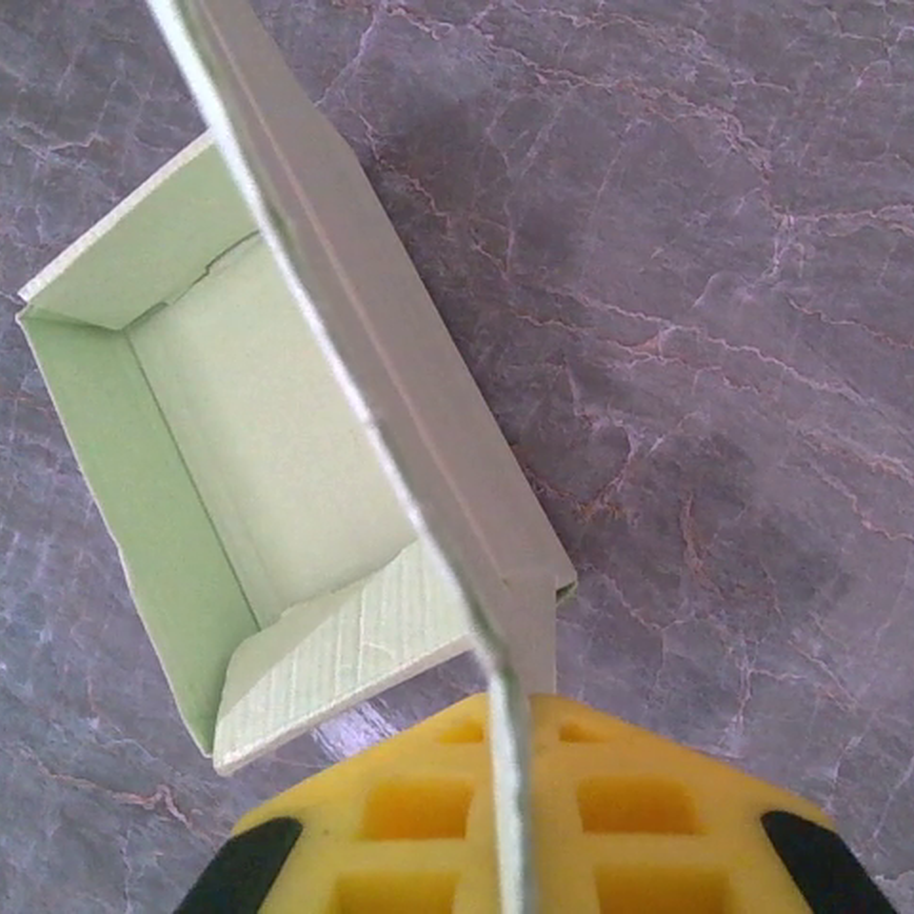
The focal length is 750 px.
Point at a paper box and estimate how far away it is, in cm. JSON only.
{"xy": [307, 480], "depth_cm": 23.3}
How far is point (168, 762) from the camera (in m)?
0.244
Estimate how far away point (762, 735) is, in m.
0.204
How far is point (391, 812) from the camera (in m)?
0.072
